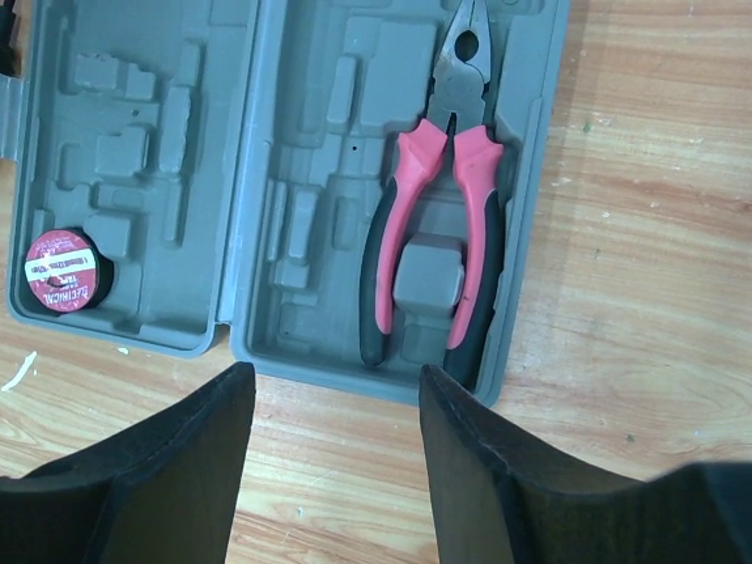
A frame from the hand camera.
**How far are the tips of the gripper jaws from the grey moulded plastic case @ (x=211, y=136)?**
The fingertips are 15.9cm from the grey moulded plastic case.

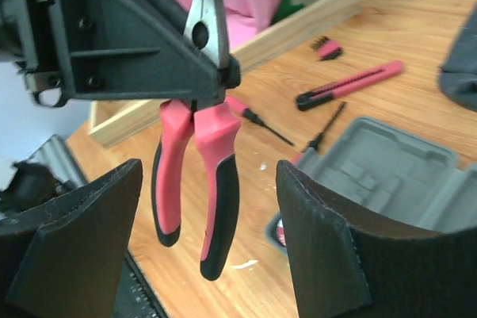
**How far are the tips of the gripper jaws from the grey cloth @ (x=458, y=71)?**
The fingertips are 38.9cm from the grey cloth.

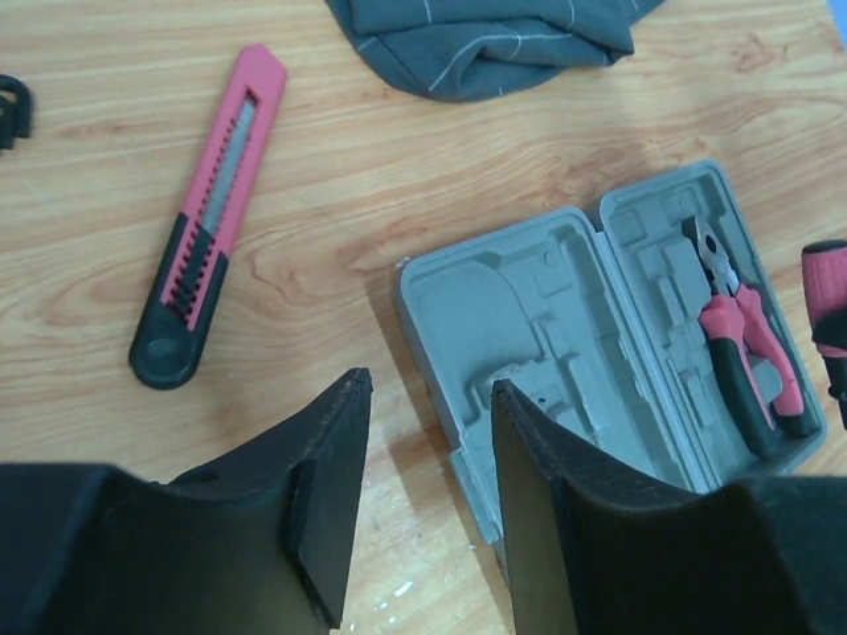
**How far are the tips of the gripper jaws from the grey cloth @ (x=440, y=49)?**
The fingertips are 18.8cm from the grey cloth.

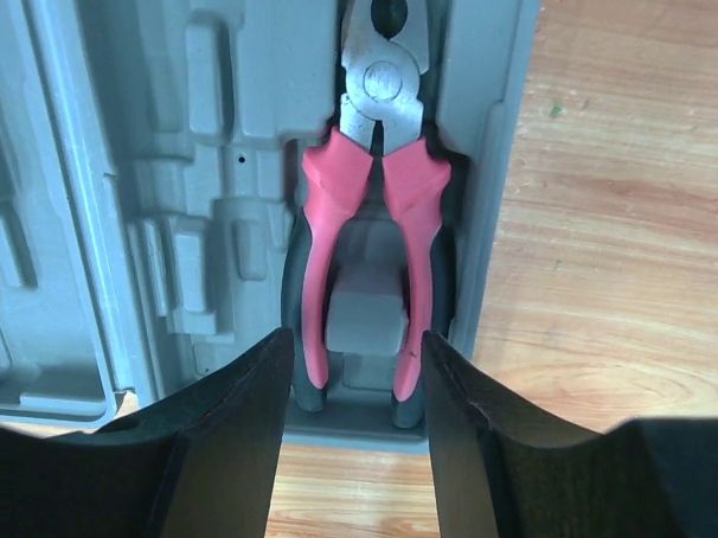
**How far are the tips of the gripper jaws from the grey moulded plastic case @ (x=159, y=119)?**
The fingertips are 9.2cm from the grey moulded plastic case.

